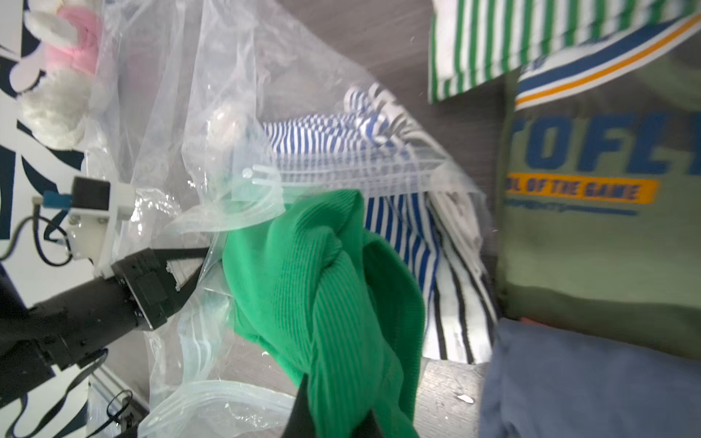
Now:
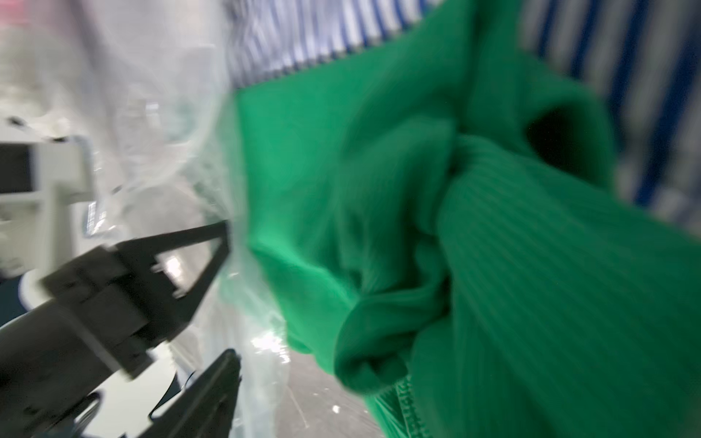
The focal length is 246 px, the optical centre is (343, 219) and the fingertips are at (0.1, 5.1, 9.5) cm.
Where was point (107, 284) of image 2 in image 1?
[150, 270]
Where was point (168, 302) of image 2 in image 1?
[174, 291]
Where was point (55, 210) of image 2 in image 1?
[115, 223]
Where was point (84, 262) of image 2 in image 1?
[142, 259]
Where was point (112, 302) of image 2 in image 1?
[152, 281]
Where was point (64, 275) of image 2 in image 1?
[130, 260]
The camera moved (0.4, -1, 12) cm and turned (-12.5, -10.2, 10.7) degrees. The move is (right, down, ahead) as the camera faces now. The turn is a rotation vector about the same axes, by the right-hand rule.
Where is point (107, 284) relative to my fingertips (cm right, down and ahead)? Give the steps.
Same point in image 1: (150, 270)
Lens distortion: small
Without the rotation = (150, 270) rotated by (12.5, 10.2, -10.7) degrees = (223, 240)
Shift in x = 223 − 107 = 116 px
Pixels from centre = 223 − 343 = -120 px
Depth = (focal length × move right − pixels from centre × move ahead) / shift = (246 × 0.4 − (-120) × 12) / 116 = (98.4 − (-1440)) / 116 = 1538.4 / 116 = 13.3 cm
Right of the camera ≈ -12.8 cm
Down from the camera ≈ 3.3 cm
Offset = (right, down, depth) − fingertips = (-12.8, 3.3, 13.3) − (0.1, 5.1, 9.5) = (-12.9, -1.8, 3.8) cm
Between the fingers? no
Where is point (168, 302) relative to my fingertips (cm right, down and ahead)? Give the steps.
Same point in image 1: (174, 291)
Lens distortion: small
Without the rotation = (174, 291) rotated by (12.5, 10.2, -10.7) degrees = (247, 254)
Shift in x = 247 − 168 = 79 px
Pixels from centre = 247 − 343 = -96 px
Depth = (focal length × move right − pixels from centre × move ahead) / shift = (246 × 0.4 − (-96) × 12) / 79 = (98.4 − (-1152)) / 79 = 1250.4 / 79 = 15.8 cm
Right of the camera ≈ -11.3 cm
Down from the camera ≈ 5.0 cm
Offset = (right, down, depth) − fingertips = (-11.3, 5.0, 15.8) − (0.1, 5.1, 9.5) = (-11.4, -0.1, 6.3) cm
Between the fingers? no
